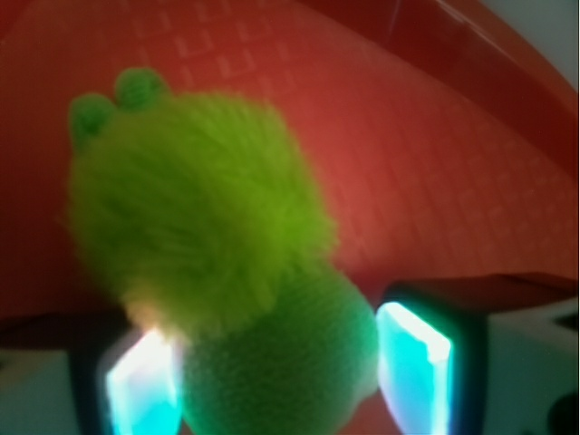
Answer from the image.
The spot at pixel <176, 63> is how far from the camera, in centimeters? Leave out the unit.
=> 7.3
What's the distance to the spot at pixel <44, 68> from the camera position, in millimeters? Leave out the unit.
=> 66
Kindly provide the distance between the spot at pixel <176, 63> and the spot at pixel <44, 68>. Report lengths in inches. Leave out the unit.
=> 1.3
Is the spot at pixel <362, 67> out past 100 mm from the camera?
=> No.
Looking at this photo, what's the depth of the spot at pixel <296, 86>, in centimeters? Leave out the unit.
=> 7.8
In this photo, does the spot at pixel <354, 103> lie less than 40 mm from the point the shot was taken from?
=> No.
